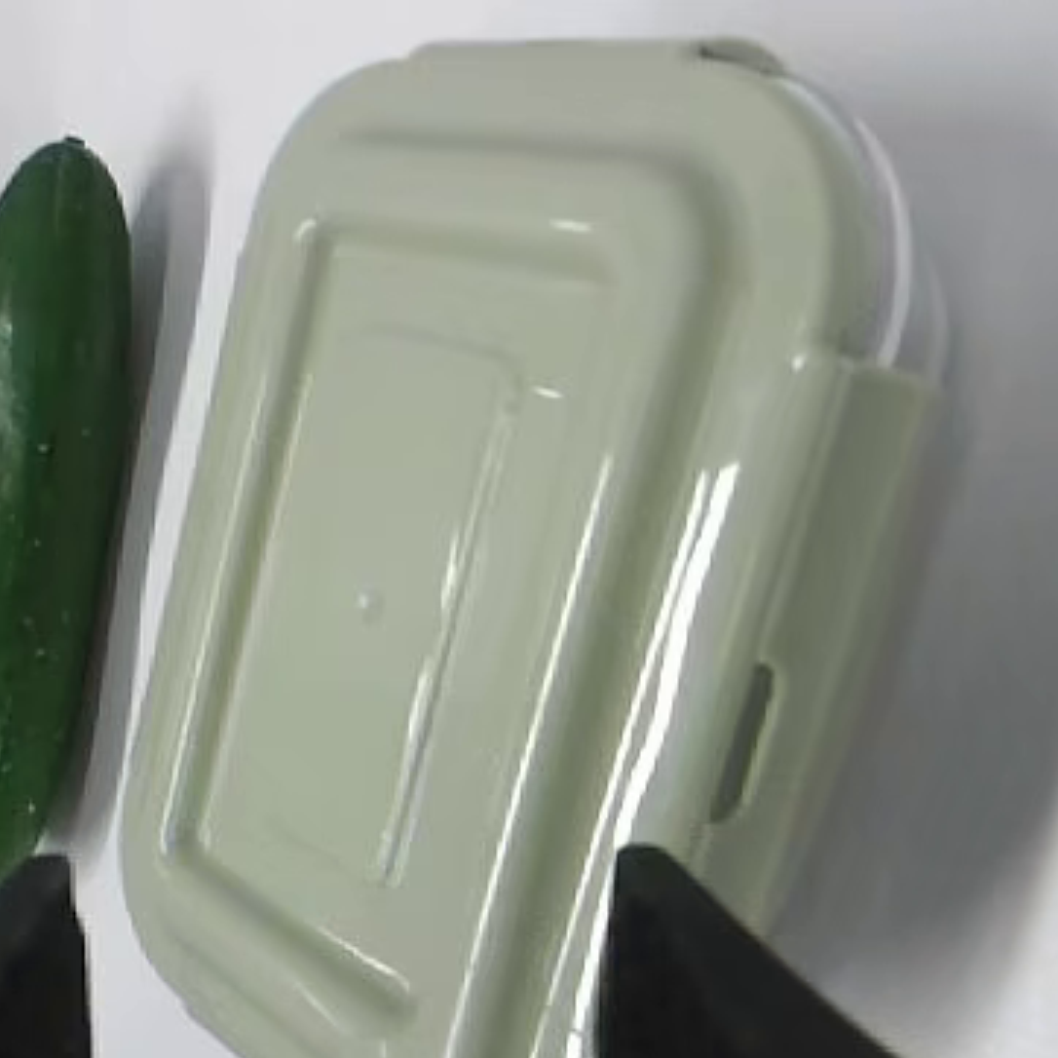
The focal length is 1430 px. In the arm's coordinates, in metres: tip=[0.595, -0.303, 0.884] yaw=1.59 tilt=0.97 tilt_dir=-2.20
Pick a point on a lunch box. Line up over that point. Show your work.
Lunch box: at (515, 615)
Spot straight below the gripper: (909, 884)
Error right in the picture ≈ -0.016 m
Error up in the picture ≈ 0.033 m
Picture right, in the arm's axes = (cos(yaw), sin(yaw)) = (cos(1.59), sin(1.59)) = (-0.019, 1.000)
Picture up, in the arm's axes = (-sin(yaw), cos(yaw)) = (-1.000, -0.019)
Move = error right · picture right + error up · picture up = -0.016 · (-0.019, 1.000) + 0.033 · (-1.000, -0.019) = (-0.033, -0.017) m
Target = tip + move = (0.595, -0.303) + (-0.033, -0.017) = (0.562, -0.320) m
Length of the move = √((-0.033)² + (-0.017)²) = 0.037 m
Lined up before the move (within 0.02 m)? 0.037 ≥ 0.02, so no
